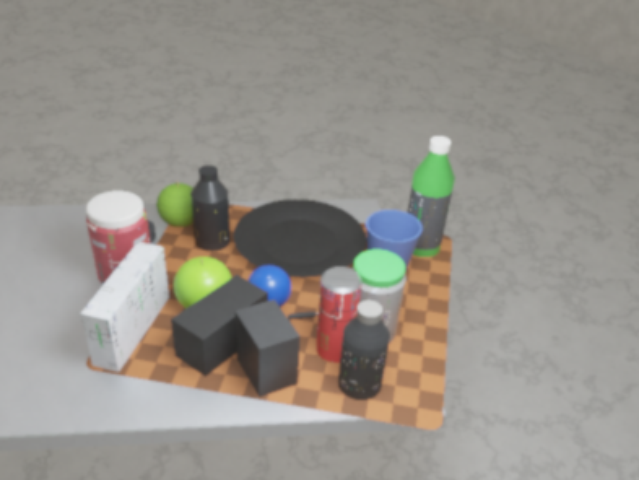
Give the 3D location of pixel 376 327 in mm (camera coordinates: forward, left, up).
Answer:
(847, -70, -107)

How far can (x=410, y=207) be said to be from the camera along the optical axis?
44.54 inches

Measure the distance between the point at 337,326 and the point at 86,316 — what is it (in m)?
0.320

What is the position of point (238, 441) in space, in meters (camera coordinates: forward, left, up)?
(1.582, 0.189, -0.468)

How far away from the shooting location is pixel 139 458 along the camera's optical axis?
1530 mm

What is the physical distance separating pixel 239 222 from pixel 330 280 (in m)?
0.346

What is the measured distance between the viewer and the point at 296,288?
1079mm

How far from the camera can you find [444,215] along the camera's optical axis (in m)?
1.126

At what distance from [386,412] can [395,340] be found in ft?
0.447

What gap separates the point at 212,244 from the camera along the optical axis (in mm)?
1136

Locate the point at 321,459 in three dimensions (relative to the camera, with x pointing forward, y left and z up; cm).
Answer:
(155.5, -0.4, -50.1)

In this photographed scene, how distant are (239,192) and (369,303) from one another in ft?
5.402

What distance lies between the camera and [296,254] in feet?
3.750

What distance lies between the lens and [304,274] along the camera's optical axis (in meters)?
1.086

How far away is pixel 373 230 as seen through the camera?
1.117 m

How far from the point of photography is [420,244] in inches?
45.22
